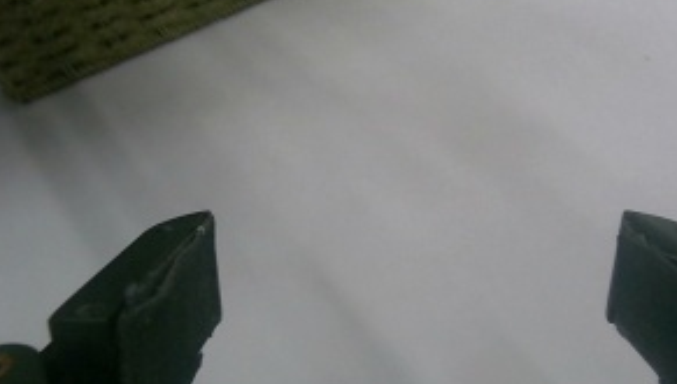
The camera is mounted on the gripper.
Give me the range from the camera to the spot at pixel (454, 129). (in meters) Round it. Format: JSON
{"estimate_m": 0.25}
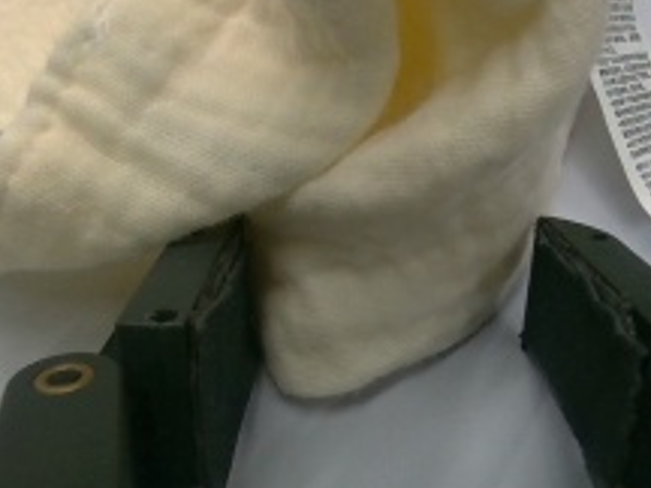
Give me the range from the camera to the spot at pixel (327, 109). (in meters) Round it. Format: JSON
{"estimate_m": 0.08}
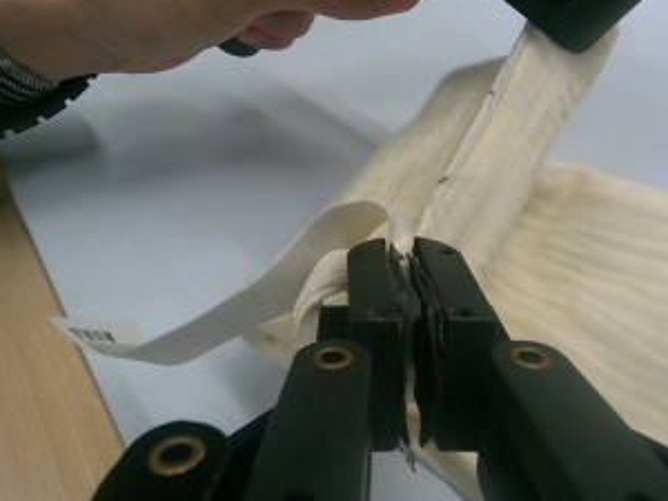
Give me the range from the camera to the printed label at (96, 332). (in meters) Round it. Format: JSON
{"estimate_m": 0.18}
